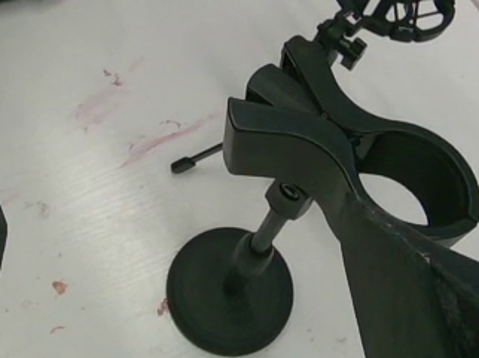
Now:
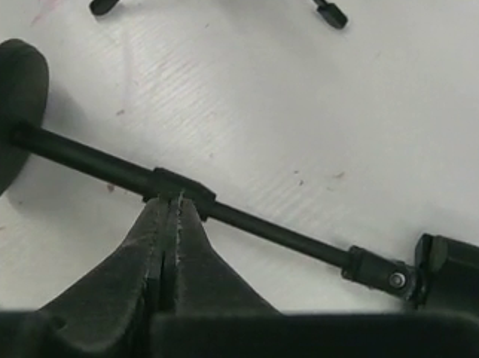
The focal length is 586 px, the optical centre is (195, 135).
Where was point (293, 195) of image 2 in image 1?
[306, 347]
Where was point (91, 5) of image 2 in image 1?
[173, 164]
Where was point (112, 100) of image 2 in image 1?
[174, 241]
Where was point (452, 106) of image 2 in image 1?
hidden
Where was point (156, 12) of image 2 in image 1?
[220, 180]
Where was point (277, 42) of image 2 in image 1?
[308, 224]
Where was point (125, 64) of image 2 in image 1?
[189, 215]
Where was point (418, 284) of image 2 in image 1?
out of view
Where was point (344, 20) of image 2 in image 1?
hidden
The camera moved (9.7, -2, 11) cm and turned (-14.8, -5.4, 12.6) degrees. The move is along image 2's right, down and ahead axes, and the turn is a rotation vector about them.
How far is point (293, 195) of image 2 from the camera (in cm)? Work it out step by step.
Same point in image 1: (306, 347)
Lens distortion: small
Without the rotation = (306, 347) rotated by (14.8, 5.4, -12.6) degrees = (383, 157)
Shift in x = 383 - 293 = 90 px
Pixels from centre = 383 - 195 = 188 px
Depth = (focal length * move right - pixels from centre * move ahead) / shift = (586 * 9.7 - 188 * 11) / 90 = (5684.2 - 2068) / 90 = 3616.2 / 90 = 40.2 cm
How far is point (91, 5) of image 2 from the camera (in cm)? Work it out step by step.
Same point in image 1: (173, 164)
Lens distortion: small
Without the rotation = (173, 164) rotated by (14.8, 5.4, -12.6) degrees = (218, 10)
Shift in x = 218 - 91 = 127 px
Pixels from centre = 218 - 195 = 23 px
Depth = (focal length * move right - pixels from centre * move ahead) / shift = (586 * 9.7 - 23 * 11) / 127 = (5684.2 - 253) / 127 = 5431.2 / 127 = 42.8 cm
